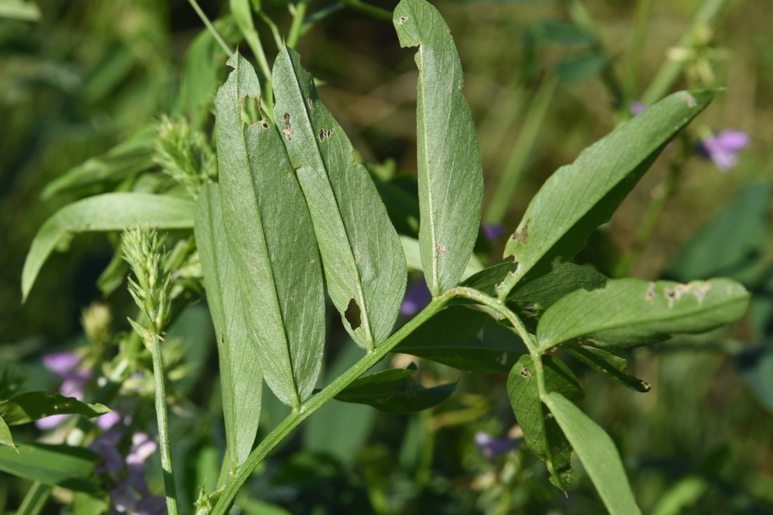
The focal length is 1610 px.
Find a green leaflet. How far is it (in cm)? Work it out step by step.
Pixel: (271, 242)
Endpoints: (235, 54), (301, 399)
Size in the image = √((301 − 235)² + (399 − 54)²) = 351 px
True size ≈ 4.3 cm
Depth = focal length × true size / size in the image = 1610 × 4.3 / 351 = 19.7 cm
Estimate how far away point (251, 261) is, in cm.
19.6
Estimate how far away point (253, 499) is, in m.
0.29
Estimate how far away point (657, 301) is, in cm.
17.8
